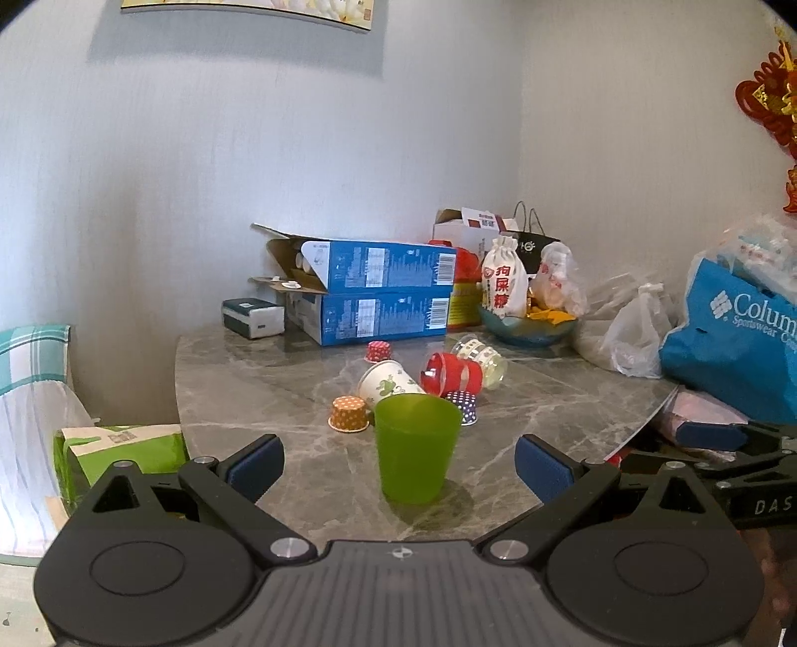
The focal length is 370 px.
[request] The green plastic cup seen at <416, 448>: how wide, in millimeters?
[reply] about 65 millimeters
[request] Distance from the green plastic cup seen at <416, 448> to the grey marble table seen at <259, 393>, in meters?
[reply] about 0.300 meters
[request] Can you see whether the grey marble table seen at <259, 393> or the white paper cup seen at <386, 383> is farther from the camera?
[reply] the grey marble table
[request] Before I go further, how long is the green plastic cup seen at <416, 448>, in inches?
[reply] about 4.0 inches
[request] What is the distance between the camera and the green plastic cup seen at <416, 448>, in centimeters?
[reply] about 28.8 centimeters
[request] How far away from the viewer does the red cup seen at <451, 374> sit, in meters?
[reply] about 0.485 meters
